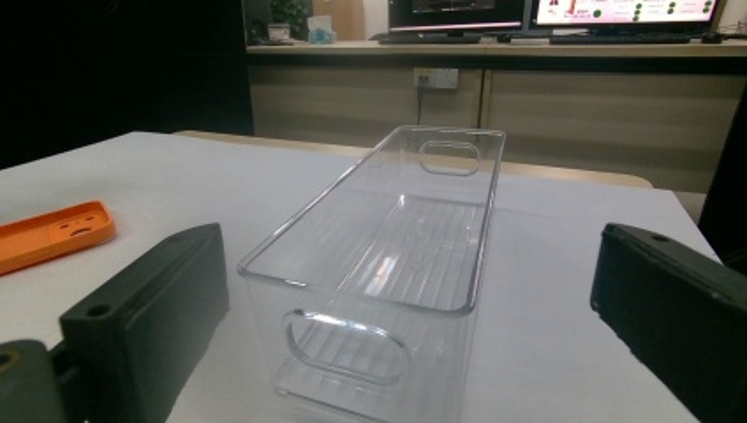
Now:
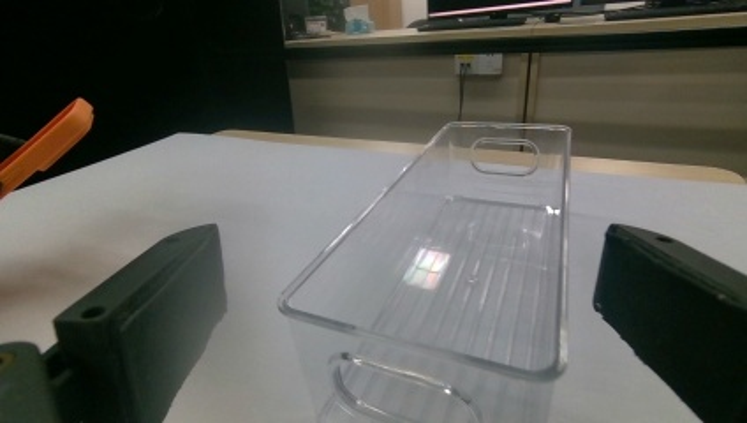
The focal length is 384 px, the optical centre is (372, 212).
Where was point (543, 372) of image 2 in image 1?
[459, 310]
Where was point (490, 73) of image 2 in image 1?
[447, 87]
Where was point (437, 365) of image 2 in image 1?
[375, 313]
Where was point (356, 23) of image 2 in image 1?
[319, 33]
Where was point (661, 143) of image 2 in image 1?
[598, 158]
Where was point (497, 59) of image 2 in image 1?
[453, 74]
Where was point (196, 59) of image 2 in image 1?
[153, 58]
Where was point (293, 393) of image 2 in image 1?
[250, 362]
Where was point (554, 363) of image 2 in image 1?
[467, 302]
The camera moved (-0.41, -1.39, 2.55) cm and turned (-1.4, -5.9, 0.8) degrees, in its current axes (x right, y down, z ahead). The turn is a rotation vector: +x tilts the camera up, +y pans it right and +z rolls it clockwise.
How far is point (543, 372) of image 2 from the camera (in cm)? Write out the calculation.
Match in image 1: (459, 310)
Lens distortion: small
Corrected for the turn = (459, 310) rotated by (1.4, 5.9, -0.8) degrees = (502, 301)
Shift in y = 301 − 372 = -71 px
Pixels from centre = 301 − 212 = 89 px
Depth = (focal length × move down − pixels from centre × move ahead) / shift = (384 × (-1.39) − 89 × 2.55) / (-71) = (-533.76 − 226.95) / (-71) = -760.71 / (-71) = 10.7 cm
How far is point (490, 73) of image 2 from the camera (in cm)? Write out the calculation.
Match in image 1: (447, 87)
Lens distortion: small
Corrected for the turn = (447, 87) rotated by (1.4, 5.9, -0.8) degrees = (488, 72)
Shift in x = 488 − 490 = -2 px, too small to triangulate
Depth by eye ≈ 139.1 cm
